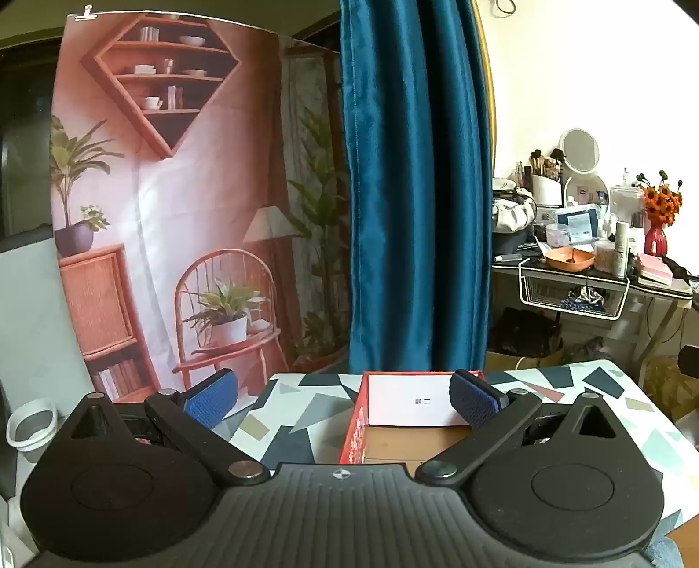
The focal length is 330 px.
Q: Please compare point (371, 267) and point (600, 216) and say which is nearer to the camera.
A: point (371, 267)
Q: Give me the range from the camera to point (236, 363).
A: 45.7 inches
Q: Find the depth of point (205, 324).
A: 41.7 inches
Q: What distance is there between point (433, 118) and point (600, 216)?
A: 30.9 inches
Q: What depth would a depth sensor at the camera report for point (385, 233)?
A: 29.2 inches
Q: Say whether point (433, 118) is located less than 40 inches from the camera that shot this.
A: yes
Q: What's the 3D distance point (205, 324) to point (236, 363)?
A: 8.0 inches
